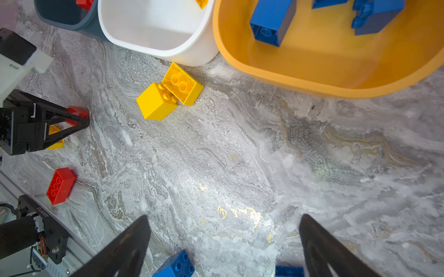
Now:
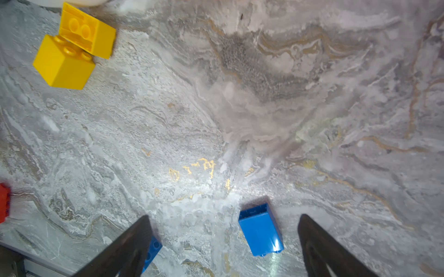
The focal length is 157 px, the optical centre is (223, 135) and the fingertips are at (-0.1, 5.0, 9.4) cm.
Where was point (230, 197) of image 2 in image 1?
[268, 250]
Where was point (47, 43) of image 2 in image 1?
[152, 88]
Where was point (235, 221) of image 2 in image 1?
[269, 273]
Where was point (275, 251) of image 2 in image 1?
out of view
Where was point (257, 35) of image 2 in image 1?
[323, 125]
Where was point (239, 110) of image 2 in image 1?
[294, 179]
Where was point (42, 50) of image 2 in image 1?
[147, 91]
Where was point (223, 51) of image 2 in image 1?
[290, 128]
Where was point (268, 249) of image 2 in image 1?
out of view
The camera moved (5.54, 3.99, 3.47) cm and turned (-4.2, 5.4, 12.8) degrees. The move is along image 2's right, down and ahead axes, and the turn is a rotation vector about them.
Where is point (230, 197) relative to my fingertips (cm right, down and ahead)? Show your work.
Match in image 1: (268, 250)
Lens distortion: small
Corrected for the turn = (268, 250) rotated by (4.2, -5.4, -12.8) degrees = (272, 220)
Disparity in x = 272 - 230 = 42 px
Pixels from centre = 272 - 223 = 49 px
Depth = (focal length * move right - pixels from centre * move ahead) / disparity = (157 * 5.54 - 49 * 3.47) / 42 = (869.78 - 170.03) / 42 = 699.75 / 42 = 16.7 cm
Right of the camera: about 0.7 cm
Down from the camera: about 6.3 cm
Offset = (right, down, depth) - fingertips = (0.7, 6.3, 16.7) - (-0.1, 5.0, 9.4) = (0.8, 1.3, 7.3) cm
If I closed now, would that point be between the fingertips? no
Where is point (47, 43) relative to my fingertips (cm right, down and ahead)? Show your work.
Match in image 1: (152, 88)
Lens distortion: small
Corrected for the turn = (152, 88) rotated by (4.2, -5.4, -12.8) degrees = (121, 92)
Disparity in x = 121 - 47 = 74 px
Pixels from centre = 121 - 223 = -102 px
Depth = (focal length * move right - pixels from centre * move ahead) / disparity = (157 * 5.54 - (-102) * 3.47) / 74 = (869.78 - (-353.94)) / 74 = 1223.72 / 74 = 16.5 cm
Right of the camera: about -18.6 cm
Down from the camera: about -9.1 cm
Offset = (right, down, depth) - fingertips = (-18.6, -9.1, 16.5) - (-0.1, 5.0, 9.4) = (-18.5, -14.1, 7.1) cm
If I closed now, would that point be between the fingertips? no
